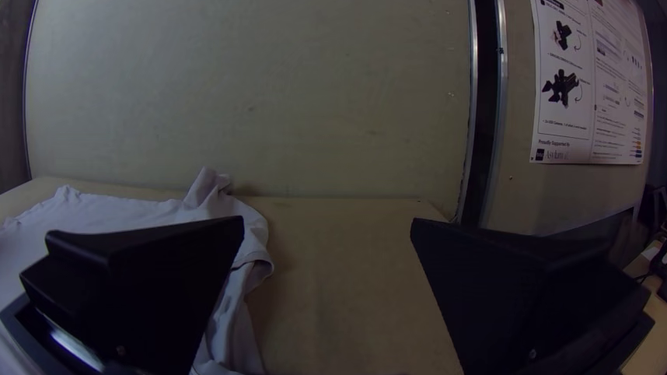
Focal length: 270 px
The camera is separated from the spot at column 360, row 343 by twenty-two centimetres.
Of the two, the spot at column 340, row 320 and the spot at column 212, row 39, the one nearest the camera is the spot at column 340, row 320.
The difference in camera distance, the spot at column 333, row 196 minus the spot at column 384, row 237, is seventeen centimetres.
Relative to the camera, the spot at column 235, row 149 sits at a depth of fifty-four centimetres.
